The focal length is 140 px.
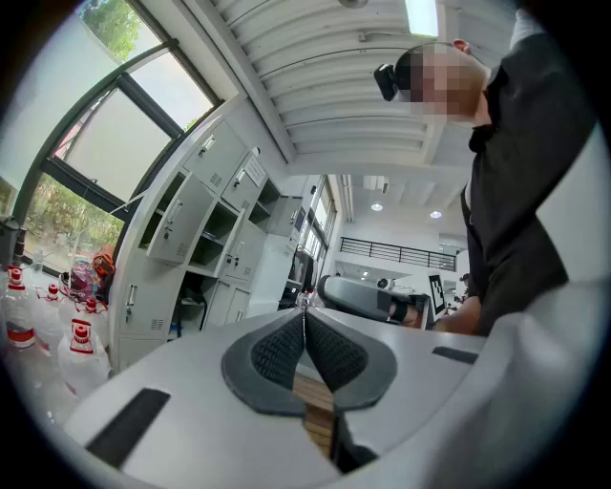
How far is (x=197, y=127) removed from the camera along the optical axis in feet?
3.191

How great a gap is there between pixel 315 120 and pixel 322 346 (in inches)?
85.09

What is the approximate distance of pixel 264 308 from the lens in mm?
1335

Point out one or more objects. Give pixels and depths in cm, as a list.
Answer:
- lockers (186,239): 63.8 cm

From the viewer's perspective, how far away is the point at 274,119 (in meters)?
1.508

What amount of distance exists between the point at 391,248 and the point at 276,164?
637.5cm

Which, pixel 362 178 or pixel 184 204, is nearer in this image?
pixel 184 204

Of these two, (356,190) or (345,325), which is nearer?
(345,325)

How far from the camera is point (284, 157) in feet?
6.745

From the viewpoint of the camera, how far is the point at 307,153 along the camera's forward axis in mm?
2081

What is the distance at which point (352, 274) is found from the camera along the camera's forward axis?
21.672ft

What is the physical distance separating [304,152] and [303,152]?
0.055 ft

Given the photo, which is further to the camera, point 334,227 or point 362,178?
point 334,227

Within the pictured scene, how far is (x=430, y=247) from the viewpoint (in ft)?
17.731

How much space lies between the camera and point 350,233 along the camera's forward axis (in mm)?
6797

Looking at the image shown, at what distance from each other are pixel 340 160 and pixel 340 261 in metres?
5.191

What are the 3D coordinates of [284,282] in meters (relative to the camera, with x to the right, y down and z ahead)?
(-0.246, 0.473, 1.611)

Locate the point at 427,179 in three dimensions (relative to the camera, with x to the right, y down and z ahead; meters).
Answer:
(1.532, -0.784, 1.409)
